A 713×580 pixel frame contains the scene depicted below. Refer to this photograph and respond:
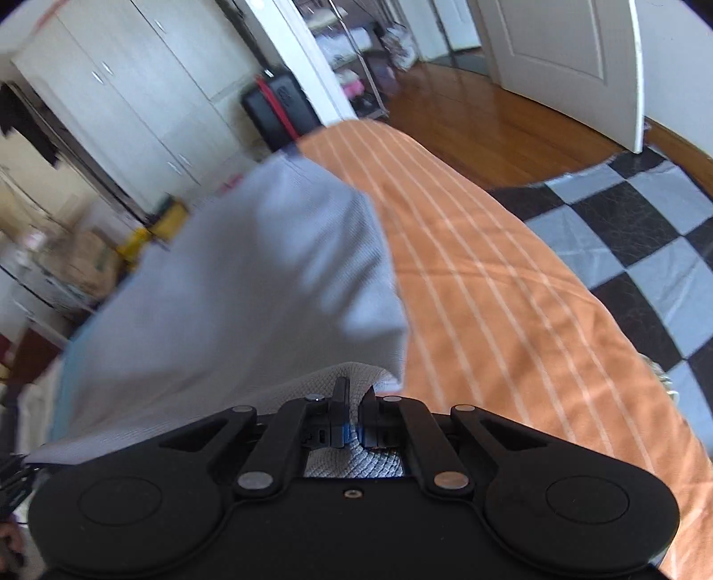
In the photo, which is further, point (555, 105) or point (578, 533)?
point (555, 105)

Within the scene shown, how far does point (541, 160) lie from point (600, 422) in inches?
41.50

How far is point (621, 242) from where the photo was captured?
2.091 ft

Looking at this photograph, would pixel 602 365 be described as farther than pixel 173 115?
No

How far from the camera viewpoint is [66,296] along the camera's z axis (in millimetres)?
1457

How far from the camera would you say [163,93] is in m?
1.327

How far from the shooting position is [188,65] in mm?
1293

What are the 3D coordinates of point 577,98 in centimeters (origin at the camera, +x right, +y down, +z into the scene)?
(85.0, -79.1, 84.7)

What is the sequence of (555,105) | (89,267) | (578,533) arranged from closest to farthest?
(578,533) < (555,105) < (89,267)

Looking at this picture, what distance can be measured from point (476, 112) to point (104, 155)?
1988 millimetres

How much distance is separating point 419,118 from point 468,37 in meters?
1.319

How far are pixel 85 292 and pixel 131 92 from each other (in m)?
1.169

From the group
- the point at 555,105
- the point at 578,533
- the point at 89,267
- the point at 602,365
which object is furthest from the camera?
the point at 89,267

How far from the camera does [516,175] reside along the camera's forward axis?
0.931 meters

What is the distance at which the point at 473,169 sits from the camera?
1035mm

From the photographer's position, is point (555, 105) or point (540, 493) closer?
point (540, 493)

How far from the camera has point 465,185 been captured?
1.232 ft

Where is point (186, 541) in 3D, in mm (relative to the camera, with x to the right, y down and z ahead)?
(-25, 35, 37)

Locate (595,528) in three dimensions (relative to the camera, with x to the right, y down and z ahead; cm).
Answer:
(4.0, 3.6, 3.4)

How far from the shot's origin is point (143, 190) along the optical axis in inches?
63.40

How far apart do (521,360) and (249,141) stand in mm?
2000

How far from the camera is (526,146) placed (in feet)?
3.243

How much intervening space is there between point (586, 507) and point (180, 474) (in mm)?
77
